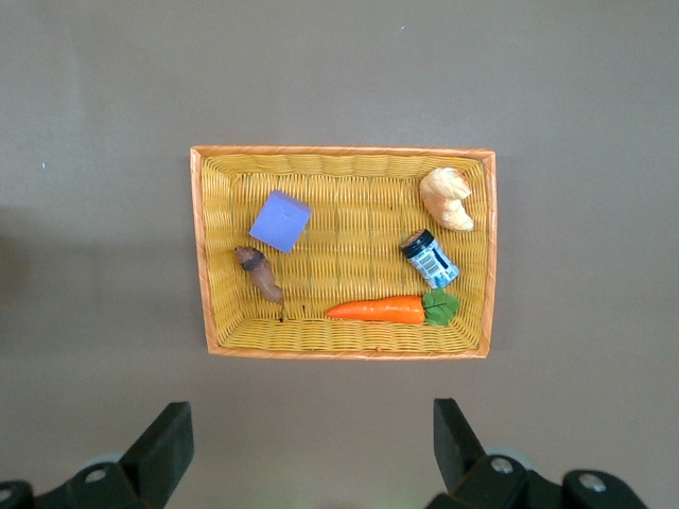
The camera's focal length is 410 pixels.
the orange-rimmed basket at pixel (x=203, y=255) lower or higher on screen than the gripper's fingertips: Higher.
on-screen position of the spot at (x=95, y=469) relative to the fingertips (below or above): Below.
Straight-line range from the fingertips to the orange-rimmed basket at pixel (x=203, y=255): 41.6 centimeters.
